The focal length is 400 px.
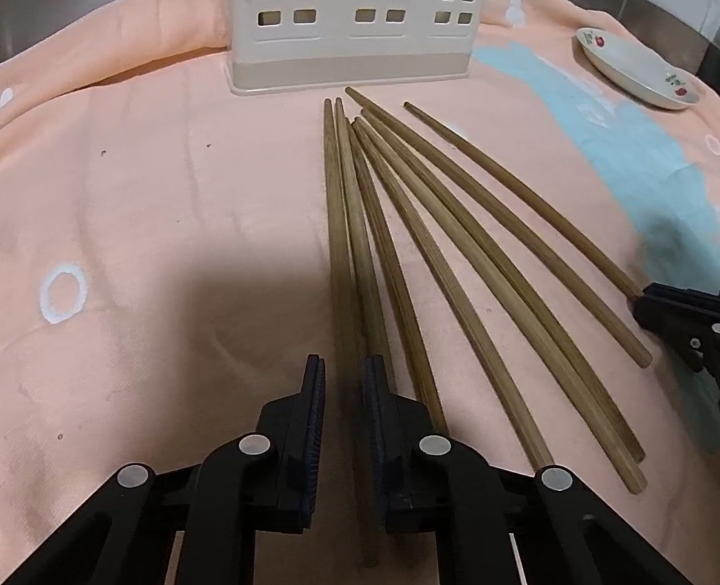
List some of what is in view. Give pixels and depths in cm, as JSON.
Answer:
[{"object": "white flowered dish", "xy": [638, 68], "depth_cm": 37.9}, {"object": "peach towel", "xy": [119, 213], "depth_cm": 15.9}]

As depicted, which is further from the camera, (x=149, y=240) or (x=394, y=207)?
(x=394, y=207)

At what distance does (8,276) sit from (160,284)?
0.086 m

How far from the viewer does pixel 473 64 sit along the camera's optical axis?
0.302m

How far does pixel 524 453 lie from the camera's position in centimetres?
12.3

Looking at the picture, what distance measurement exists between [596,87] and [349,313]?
0.387 metres

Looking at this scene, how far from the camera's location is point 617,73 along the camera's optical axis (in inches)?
12.51

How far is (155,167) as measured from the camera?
0.586 ft

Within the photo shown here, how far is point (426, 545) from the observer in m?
0.104

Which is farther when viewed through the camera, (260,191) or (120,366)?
(260,191)

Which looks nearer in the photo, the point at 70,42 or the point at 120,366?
the point at 120,366

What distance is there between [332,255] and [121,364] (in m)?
0.093

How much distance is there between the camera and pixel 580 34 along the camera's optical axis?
1.208 feet

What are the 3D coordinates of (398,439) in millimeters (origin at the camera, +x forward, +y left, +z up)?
(82, -8, -32)

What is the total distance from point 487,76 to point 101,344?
1.087ft

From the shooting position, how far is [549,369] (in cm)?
14.2

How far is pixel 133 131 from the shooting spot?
19.4 centimetres

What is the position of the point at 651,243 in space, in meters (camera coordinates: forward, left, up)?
(0.195, -0.179, 0.027)
